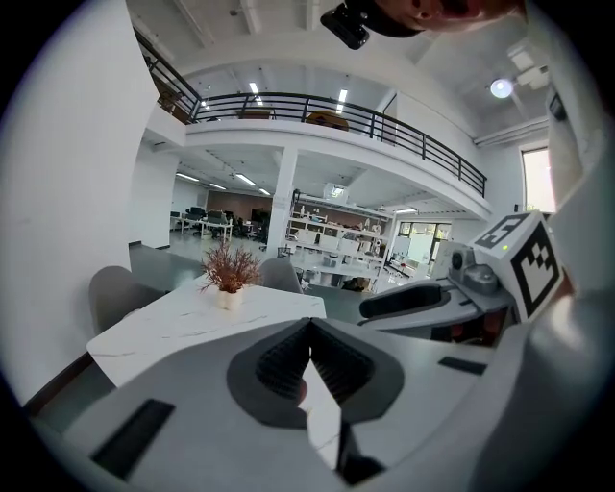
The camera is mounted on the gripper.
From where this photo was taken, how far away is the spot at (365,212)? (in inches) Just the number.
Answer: 103.5
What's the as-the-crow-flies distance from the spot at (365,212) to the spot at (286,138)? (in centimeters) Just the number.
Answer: 195.5
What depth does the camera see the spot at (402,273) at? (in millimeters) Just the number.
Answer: 4752
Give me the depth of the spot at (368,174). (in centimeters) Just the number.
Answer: 281.1
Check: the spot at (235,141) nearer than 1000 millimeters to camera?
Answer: no
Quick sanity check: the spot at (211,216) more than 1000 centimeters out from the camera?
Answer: no
